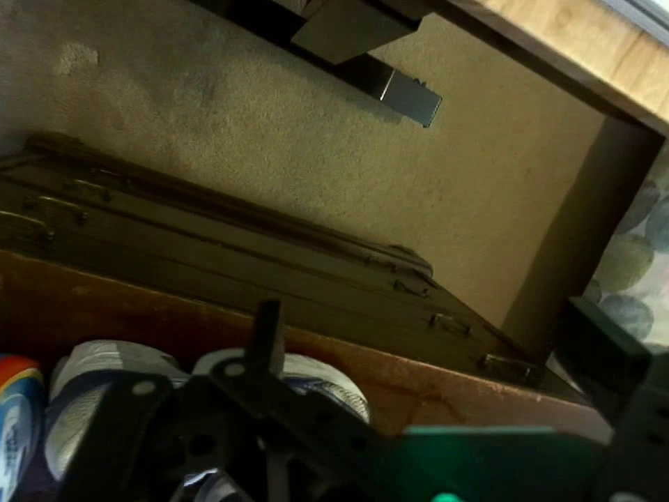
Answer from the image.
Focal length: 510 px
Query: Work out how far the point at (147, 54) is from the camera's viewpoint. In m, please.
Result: Somewhere near 1.092m.
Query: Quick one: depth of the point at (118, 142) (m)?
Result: 1.125m from the camera.
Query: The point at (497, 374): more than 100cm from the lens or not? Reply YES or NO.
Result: NO
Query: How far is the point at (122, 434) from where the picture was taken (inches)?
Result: Roughly 3.7in.
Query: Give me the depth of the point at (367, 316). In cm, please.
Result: It's roughly 63.8cm from the lens.
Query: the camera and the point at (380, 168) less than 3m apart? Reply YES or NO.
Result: YES
